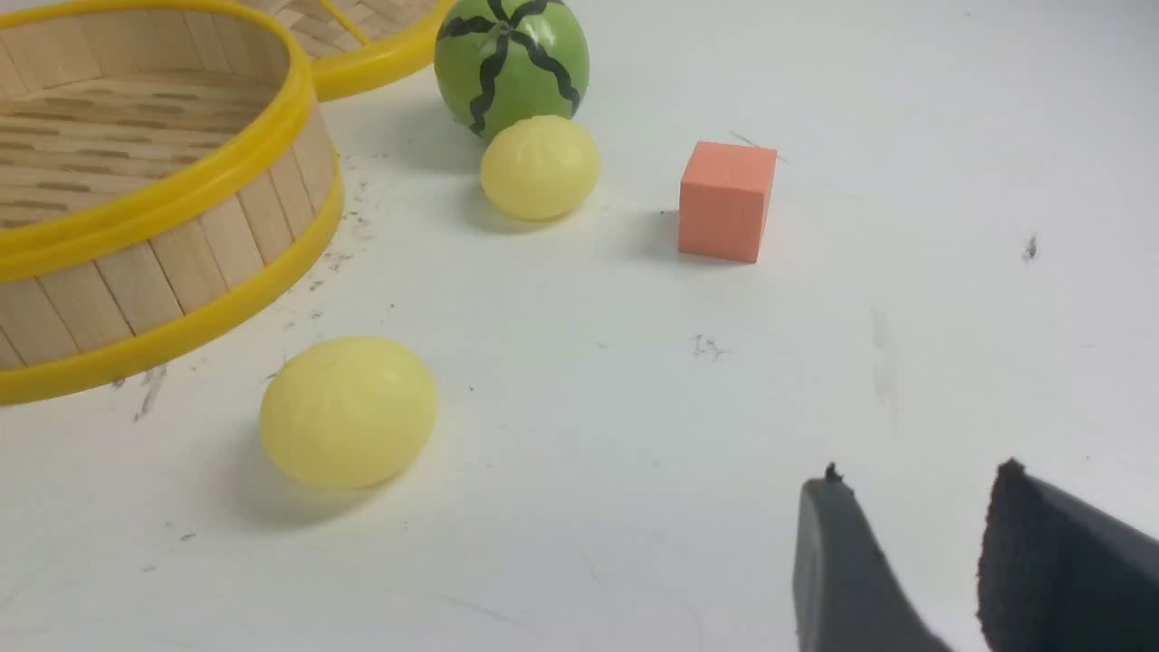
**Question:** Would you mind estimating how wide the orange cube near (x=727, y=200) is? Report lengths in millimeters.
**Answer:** 35 millimeters

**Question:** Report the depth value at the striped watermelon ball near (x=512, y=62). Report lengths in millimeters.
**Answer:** 367 millimeters

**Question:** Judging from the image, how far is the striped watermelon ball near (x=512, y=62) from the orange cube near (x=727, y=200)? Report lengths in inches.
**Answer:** 4.7 inches

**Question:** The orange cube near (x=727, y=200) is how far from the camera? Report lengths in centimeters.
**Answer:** 32.6 centimeters

